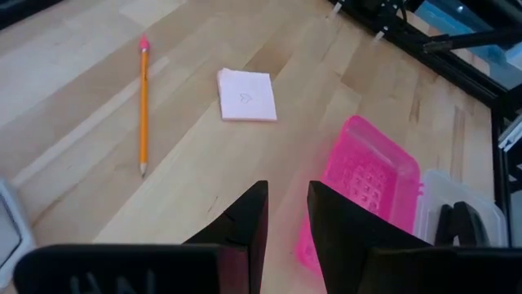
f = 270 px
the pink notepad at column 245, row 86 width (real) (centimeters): 8
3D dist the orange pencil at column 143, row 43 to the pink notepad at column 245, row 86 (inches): 6
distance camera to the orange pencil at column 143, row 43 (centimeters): 35
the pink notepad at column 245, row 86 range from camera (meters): 0.37
